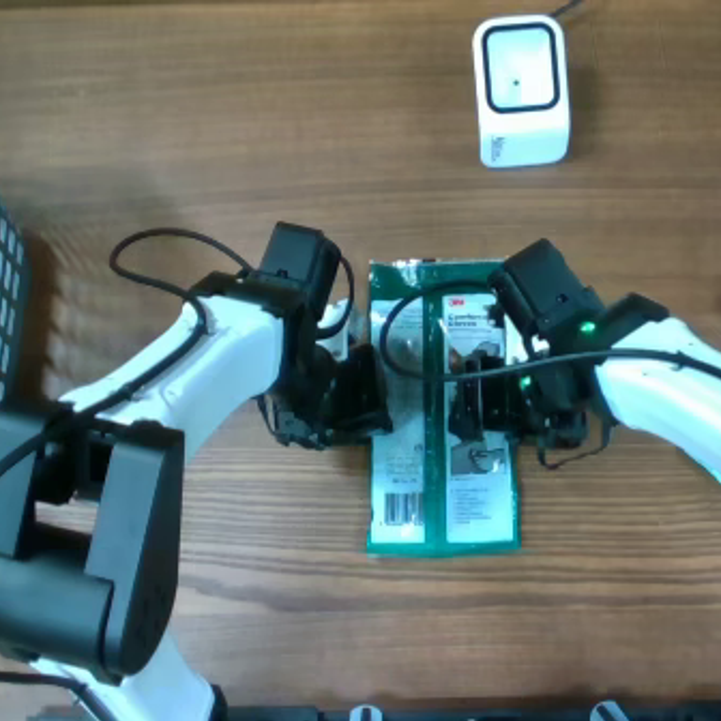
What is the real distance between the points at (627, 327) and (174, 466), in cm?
30.8
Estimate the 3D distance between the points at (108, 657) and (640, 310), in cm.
38.7
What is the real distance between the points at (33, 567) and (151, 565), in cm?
5.6
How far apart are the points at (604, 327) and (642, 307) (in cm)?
2.9
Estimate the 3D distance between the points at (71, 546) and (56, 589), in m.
0.023
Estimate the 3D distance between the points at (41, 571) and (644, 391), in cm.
35.0
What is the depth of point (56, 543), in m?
0.482
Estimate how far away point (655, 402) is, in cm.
59.3
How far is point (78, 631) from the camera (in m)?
0.467
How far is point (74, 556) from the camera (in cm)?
47.7
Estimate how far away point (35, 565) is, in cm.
47.3
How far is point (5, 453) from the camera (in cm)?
47.1
